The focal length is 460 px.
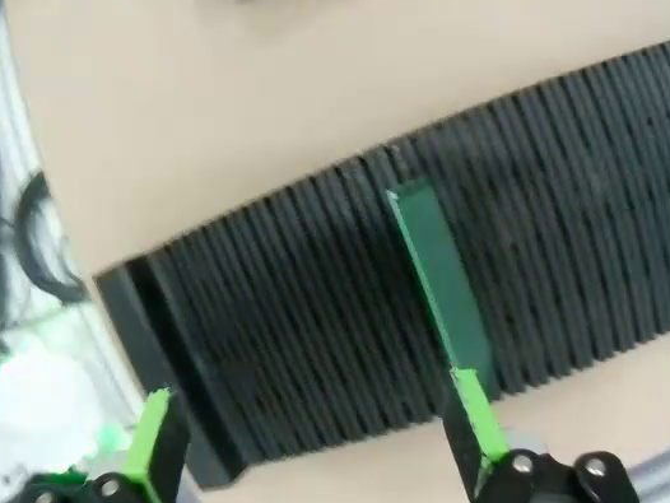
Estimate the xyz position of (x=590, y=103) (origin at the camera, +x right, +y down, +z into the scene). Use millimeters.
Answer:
(151, -89, 236)

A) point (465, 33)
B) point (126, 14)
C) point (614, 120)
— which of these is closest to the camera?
point (614, 120)

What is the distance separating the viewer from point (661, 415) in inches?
10.97

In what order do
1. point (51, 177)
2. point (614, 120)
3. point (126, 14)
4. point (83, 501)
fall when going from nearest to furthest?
1. point (83, 501)
2. point (614, 120)
3. point (126, 14)
4. point (51, 177)

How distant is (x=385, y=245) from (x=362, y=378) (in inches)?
3.52

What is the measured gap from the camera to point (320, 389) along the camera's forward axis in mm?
299

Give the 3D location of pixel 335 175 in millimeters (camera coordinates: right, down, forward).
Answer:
(0, -45, 270)

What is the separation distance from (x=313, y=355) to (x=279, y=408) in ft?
0.166

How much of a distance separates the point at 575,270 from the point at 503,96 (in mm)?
117

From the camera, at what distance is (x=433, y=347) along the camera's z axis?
281 millimetres

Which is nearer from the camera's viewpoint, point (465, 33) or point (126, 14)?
point (465, 33)

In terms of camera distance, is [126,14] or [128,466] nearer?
[128,466]

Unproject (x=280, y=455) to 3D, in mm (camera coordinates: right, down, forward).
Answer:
(-40, 150, 318)

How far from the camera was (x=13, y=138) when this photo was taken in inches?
20.19

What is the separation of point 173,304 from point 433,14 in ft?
0.845

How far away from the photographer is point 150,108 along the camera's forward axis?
311 mm

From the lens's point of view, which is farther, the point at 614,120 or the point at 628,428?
the point at 628,428

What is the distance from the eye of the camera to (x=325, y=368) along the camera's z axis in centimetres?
29.6

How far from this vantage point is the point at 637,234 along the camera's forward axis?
245 millimetres

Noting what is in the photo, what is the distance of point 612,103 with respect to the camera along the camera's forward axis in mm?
233

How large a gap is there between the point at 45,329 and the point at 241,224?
16.19 inches

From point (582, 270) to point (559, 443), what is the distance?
13.9 centimetres

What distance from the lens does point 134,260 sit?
28.9 cm
